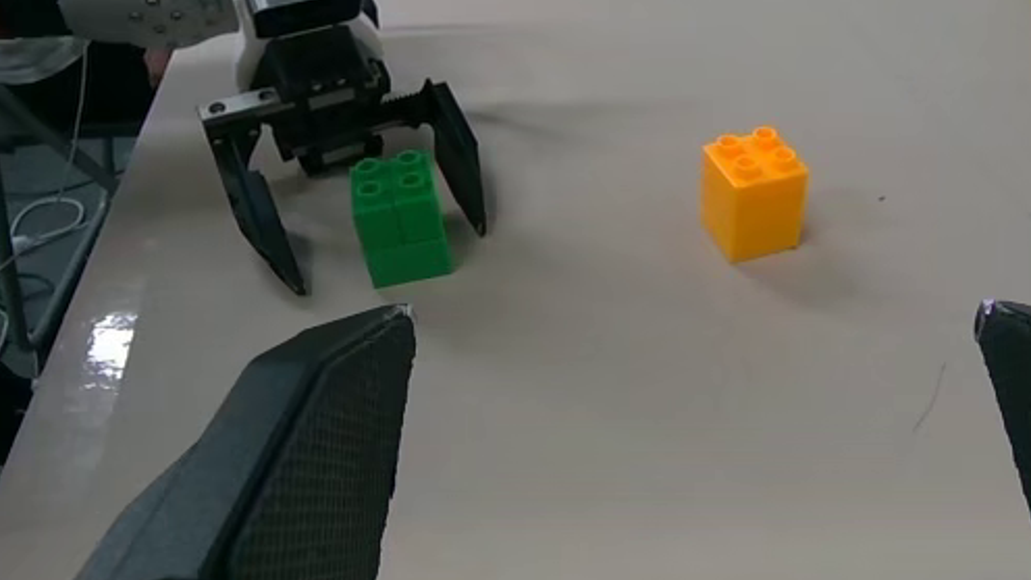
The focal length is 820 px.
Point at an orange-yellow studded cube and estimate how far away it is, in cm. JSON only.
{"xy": [757, 188], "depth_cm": 30.9}
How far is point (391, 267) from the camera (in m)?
0.317
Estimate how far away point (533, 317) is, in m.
0.305
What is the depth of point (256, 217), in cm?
31.8
